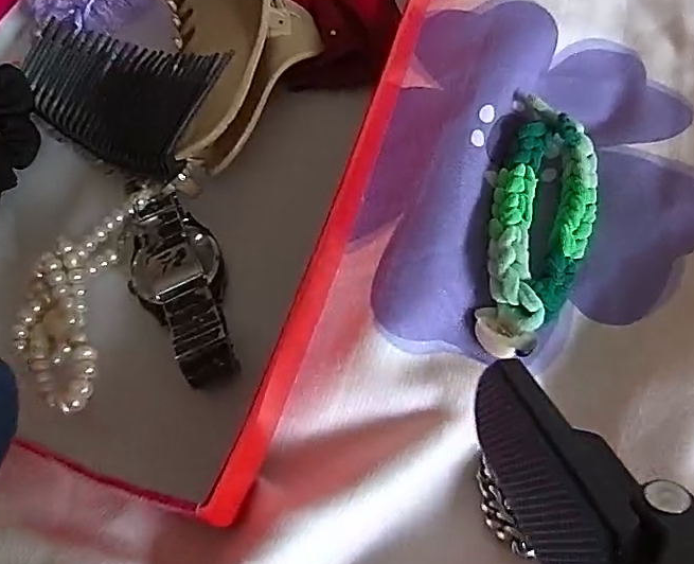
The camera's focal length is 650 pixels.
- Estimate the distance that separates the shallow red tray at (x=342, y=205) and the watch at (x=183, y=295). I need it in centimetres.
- 5.4 cm
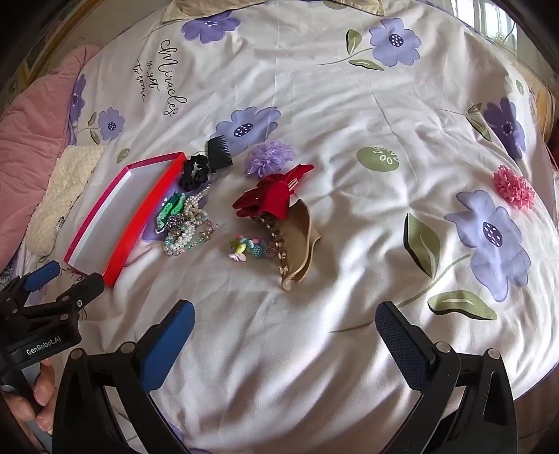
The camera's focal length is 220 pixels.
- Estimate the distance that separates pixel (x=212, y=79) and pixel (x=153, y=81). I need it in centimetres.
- 18.9 cm
